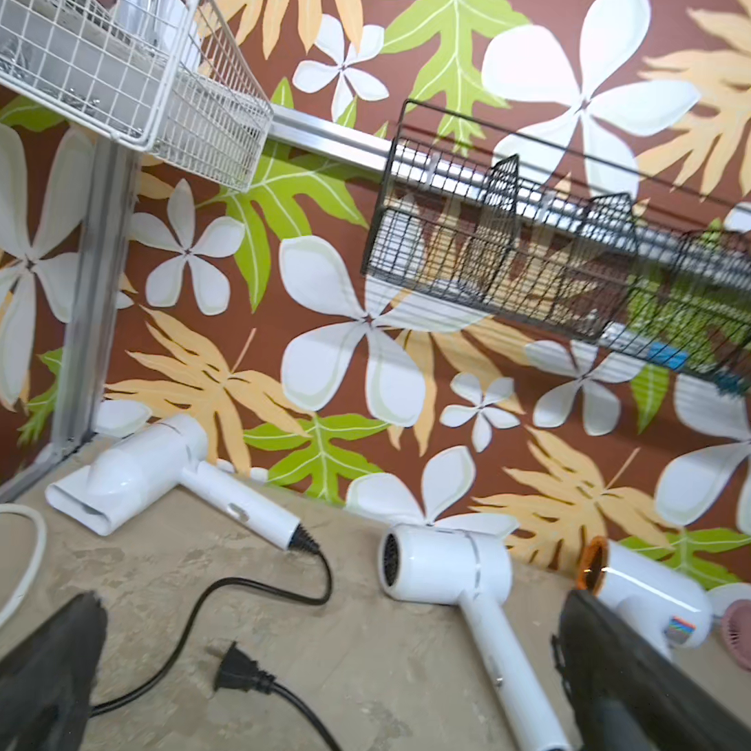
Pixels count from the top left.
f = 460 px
Q1. Determine the left-right offset of the small black plug near 241,675 from the fingertips. No need to be exact.
A1. Left by 7cm

Q2. If we only count the gripper's forward direction, how far is the small black plug near 241,675 from the fingertips? No need to be exact.
A2. 13cm

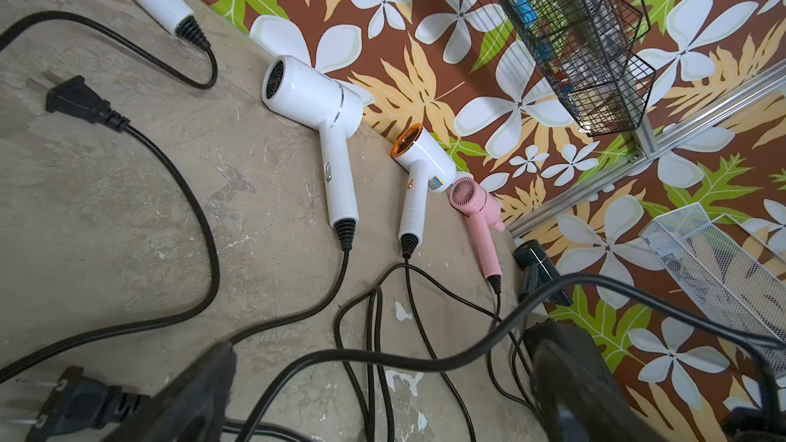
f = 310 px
Q3. Determine the left-right offset of the black plug near 84,403 from the fingertips. No need to be exact.
A3. Left by 14cm

Q4. If we only count the gripper's forward direction, how far is the black plug near 84,403 from the fingertips? No need to be exact.
A4. 2cm

